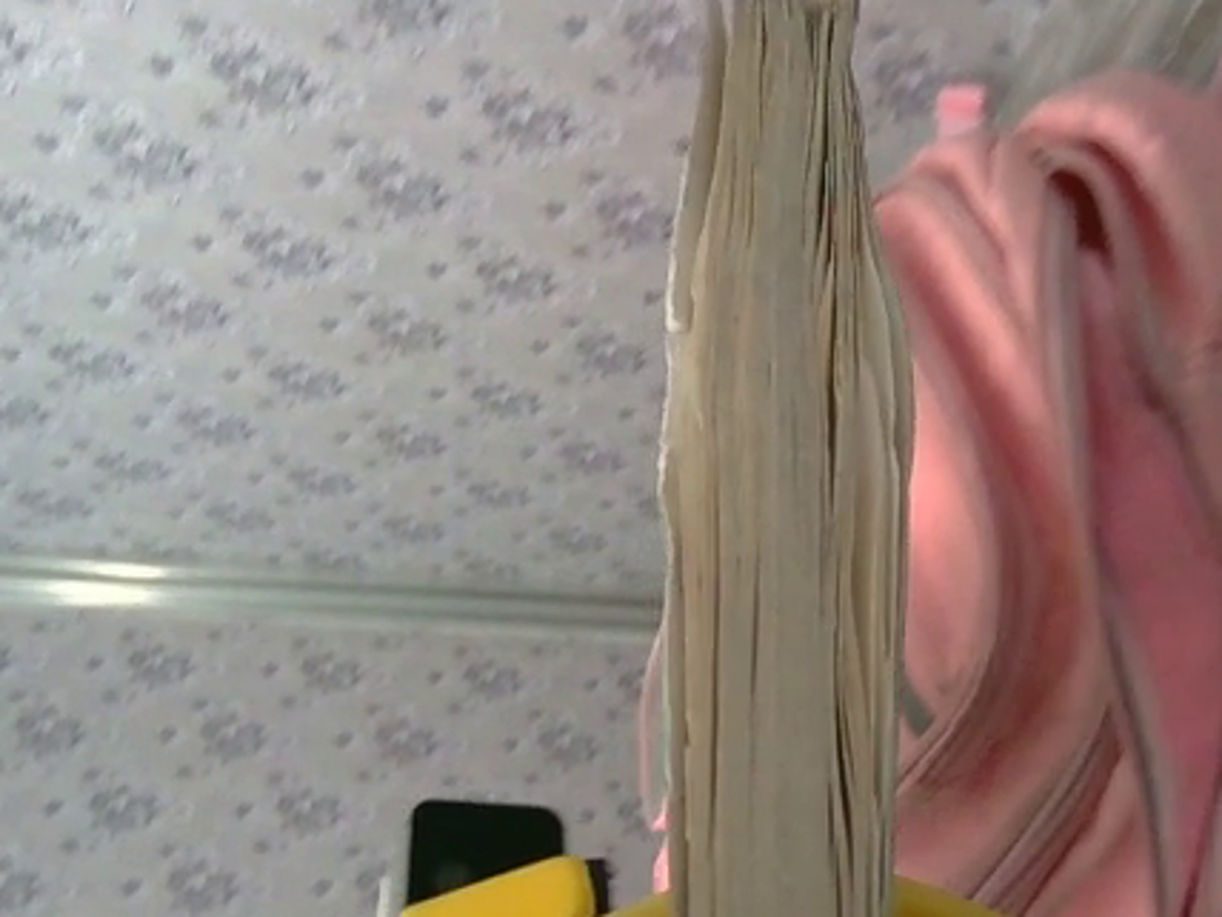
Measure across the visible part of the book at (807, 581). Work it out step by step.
Real size: about 1.3 cm
Edge pixels: (668, 576), (902, 585)
Size in the image = sqrt((902 - 668)^2 + (585 - 576)^2) = 234 px
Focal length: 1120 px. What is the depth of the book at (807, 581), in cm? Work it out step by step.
Distance from the camera = focal length * real size / size in the image = 1120 * 1.3 / 234 = 6.2 cm
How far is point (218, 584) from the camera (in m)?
0.910
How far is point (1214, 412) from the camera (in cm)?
29.0
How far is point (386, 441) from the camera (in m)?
0.795
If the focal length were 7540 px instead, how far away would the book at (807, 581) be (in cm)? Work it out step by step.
Distance from the camera = focal length * real size / size in the image = 7540 * 1.3 / 234 = 41.9 cm
